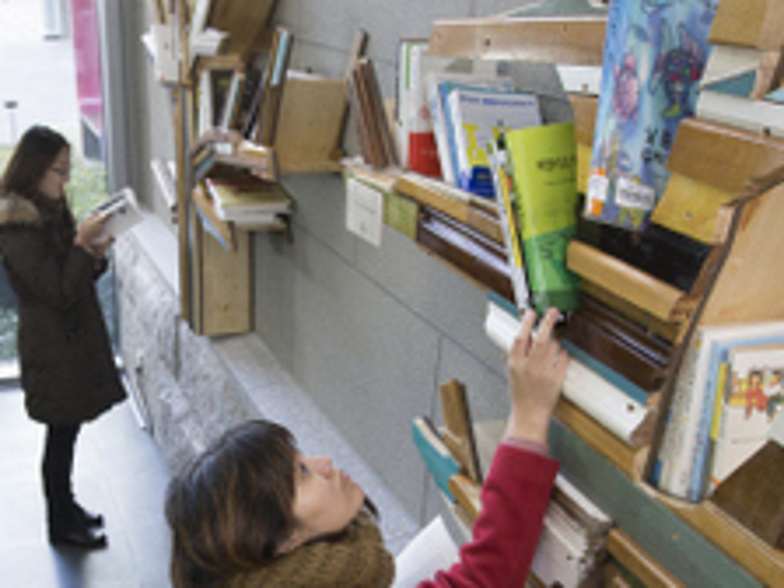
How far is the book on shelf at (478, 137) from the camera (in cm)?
138.9
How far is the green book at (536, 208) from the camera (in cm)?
111.1
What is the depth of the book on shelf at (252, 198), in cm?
304.9
